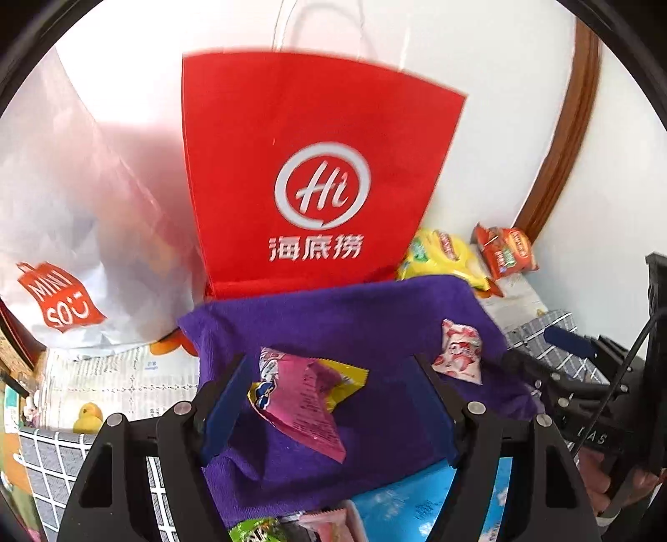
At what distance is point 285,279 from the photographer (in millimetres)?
276

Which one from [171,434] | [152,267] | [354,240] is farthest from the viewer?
[354,240]

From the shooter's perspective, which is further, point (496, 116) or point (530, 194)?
point (530, 194)

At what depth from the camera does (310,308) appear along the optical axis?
28.6cm

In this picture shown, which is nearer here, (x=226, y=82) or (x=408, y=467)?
(x=226, y=82)

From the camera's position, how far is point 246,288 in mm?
268

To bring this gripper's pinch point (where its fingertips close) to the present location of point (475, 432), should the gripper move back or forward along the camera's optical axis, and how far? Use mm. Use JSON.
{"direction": "back", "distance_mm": 71}

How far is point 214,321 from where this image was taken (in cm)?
23.9

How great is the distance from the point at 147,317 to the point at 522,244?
2.270 feet

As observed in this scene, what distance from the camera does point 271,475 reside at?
174mm

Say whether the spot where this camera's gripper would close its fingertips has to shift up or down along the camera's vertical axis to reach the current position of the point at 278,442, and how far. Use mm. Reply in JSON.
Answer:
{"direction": "down", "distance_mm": 102}

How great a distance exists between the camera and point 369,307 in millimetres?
311

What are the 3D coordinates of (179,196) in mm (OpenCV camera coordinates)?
(-179, -112, 254)

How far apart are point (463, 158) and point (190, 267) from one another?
0.443m

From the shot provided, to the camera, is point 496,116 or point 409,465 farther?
point 496,116

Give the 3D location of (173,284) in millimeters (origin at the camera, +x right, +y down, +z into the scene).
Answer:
(-158, -5, 226)

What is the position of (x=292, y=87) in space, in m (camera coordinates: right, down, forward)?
(-0.025, -0.140, 0.136)

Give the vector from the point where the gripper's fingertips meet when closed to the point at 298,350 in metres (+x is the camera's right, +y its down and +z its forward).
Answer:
(-0.032, 0.030, 0.135)

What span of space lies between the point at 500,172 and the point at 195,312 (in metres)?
0.576

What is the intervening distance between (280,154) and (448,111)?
152 millimetres

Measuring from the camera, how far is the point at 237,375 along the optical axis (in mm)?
92

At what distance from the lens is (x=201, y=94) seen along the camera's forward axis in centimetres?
11.8

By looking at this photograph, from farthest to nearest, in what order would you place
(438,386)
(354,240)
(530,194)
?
(530,194) > (354,240) > (438,386)

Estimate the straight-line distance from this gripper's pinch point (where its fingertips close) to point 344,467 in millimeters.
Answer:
136

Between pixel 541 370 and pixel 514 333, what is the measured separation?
26.3 centimetres

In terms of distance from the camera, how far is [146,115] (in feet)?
0.562

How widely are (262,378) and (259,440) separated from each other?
64 mm
